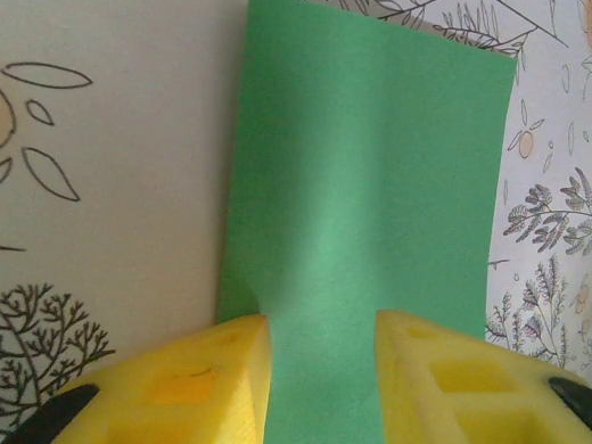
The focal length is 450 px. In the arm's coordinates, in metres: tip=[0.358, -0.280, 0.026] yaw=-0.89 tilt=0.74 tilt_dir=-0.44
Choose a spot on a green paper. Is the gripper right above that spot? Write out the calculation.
Green paper: pixel (371, 124)
Spot straight below the gripper: (301, 321)
Offset right in the picture ≈ 0.019 m
Offset up in the picture ≈ 0.043 m
Picture right, in the arm's axes = (cos(yaw), sin(yaw)) = (cos(-0.89), sin(-0.89)) = (0.629, -0.777)
Picture up, in the arm's axes = (-sin(yaw), cos(yaw)) = (0.777, 0.629)
Move = offset right × picture right + offset up × picture up = 0.019 × (0.629, -0.777) + 0.043 × (0.777, 0.629) = (0.045, 0.012) m
New position = tip + move = (0.358, -0.280) + (0.045, 0.012) = (0.403, -0.268) m
Length of the move = √(0.045² + 0.012²) = 0.047 m
Lined up (within 0.02 m)? 0.047 ≥ 0.02, so no
